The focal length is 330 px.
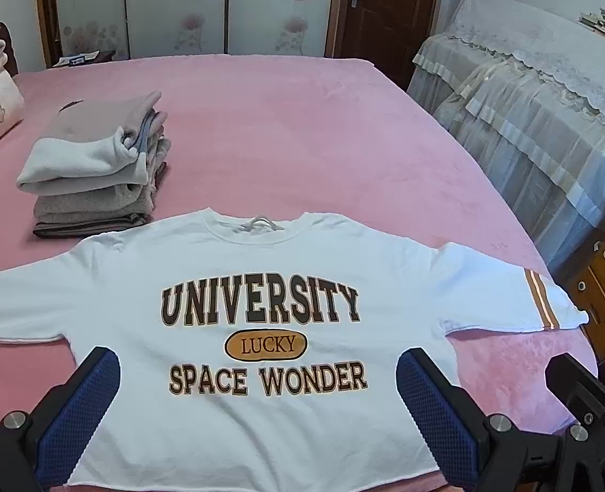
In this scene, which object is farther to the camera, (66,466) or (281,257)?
(281,257)

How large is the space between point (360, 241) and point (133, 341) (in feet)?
1.213

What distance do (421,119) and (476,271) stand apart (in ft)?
2.163

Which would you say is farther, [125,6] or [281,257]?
[125,6]

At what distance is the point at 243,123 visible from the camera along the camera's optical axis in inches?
32.01

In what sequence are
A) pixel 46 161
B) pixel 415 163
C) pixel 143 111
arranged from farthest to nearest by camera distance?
pixel 415 163, pixel 143 111, pixel 46 161

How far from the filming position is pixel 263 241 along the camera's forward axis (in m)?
0.504

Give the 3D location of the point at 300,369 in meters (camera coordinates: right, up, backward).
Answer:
(0.000, -0.143, -0.367)

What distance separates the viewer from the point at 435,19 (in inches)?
89.04

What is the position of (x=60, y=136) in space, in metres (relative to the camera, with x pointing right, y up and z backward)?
(-0.398, 0.192, -0.425)

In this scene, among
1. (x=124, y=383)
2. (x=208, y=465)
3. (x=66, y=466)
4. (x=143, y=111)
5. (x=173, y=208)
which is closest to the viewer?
(x=66, y=466)

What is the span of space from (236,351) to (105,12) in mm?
2406

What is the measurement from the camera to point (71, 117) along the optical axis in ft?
1.522

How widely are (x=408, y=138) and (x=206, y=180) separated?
57.0cm

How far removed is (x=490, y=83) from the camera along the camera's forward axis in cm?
121.0

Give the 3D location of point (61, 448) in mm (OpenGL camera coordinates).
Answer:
(-60, -53, -56)

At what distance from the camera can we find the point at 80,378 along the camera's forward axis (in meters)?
0.077

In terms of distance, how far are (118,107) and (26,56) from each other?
6.359 feet

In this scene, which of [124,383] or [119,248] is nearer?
[124,383]

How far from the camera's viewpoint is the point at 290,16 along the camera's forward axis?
1821 millimetres

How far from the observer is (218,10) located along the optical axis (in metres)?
1.715

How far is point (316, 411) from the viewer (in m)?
0.333

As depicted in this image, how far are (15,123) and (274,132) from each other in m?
0.911
